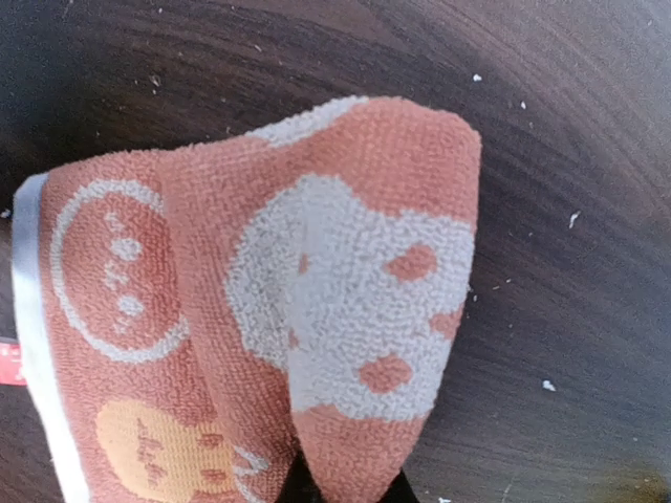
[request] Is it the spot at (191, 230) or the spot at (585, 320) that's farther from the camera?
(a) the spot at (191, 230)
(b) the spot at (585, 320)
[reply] b
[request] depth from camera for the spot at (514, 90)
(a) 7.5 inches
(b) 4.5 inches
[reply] b
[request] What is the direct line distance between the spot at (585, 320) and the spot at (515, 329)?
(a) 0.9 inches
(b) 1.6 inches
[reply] b
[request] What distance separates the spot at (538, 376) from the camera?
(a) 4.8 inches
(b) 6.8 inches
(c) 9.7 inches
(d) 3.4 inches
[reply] a
